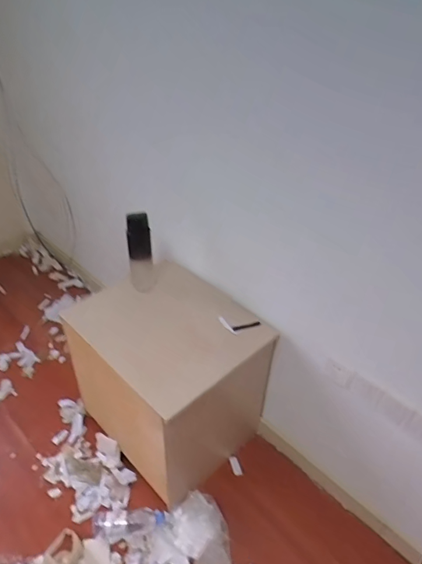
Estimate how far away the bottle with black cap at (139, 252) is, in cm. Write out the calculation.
Edges: (136, 213), (144, 292)
Real size ≈ 25.6 cm
Size in pixels = sqrt((144 - 136)^2 + (292 - 213)^2) = 79 px
Focal length ≈ 410 px
Depth = focal length * real size / size in pixels = 410 * 25.6 / 79 = 132.9 cm
